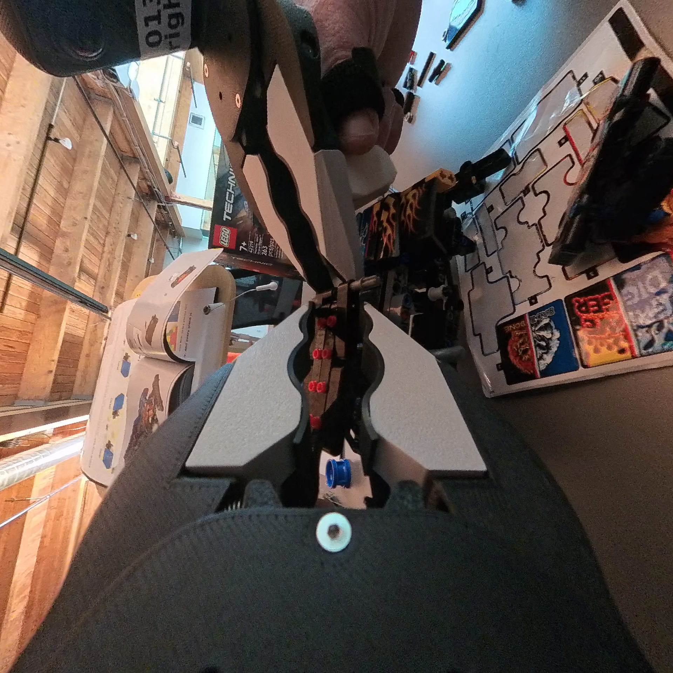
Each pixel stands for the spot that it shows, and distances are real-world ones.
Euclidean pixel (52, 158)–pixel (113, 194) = 1.49 m.
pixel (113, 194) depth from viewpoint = 4.99 m.
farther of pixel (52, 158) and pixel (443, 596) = Pixel (52, 158).
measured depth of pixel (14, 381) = 3.43 m.
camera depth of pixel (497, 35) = 0.18 m.
